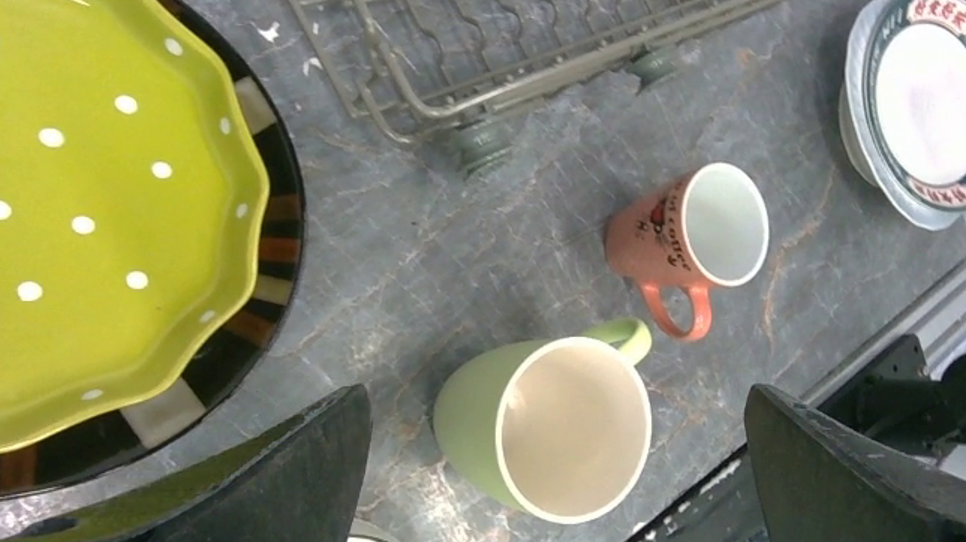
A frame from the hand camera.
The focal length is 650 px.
Suppose the light-green mug at (539,410) and the salmon-pink mug at (685,241) swapped positions. From the camera's view, which side of the light-green mug at (539,410) would the salmon-pink mug at (685,241) sit on, right or left? Return JSON.
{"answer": "left"}

Seen from the camera, does reaching the light-green mug at (539,410) from its left put the hand between the salmon-pink mug at (685,241) and the light-green mug at (539,410)? Return JSON.
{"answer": "no"}

